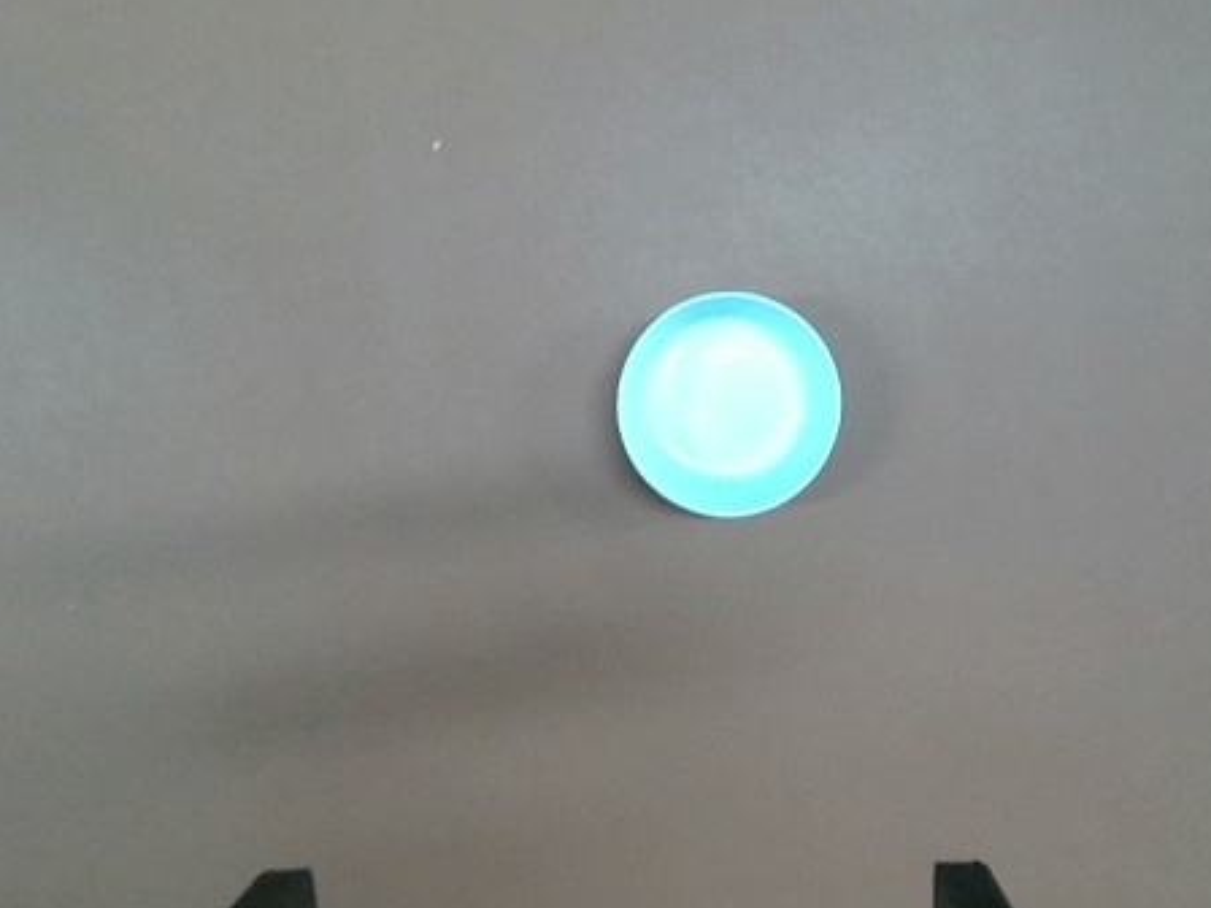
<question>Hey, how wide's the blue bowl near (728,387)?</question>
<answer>Around 12.2 cm across.</answer>
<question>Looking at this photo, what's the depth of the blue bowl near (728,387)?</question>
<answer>Roughly 59.0 cm from the viewpoint.</answer>
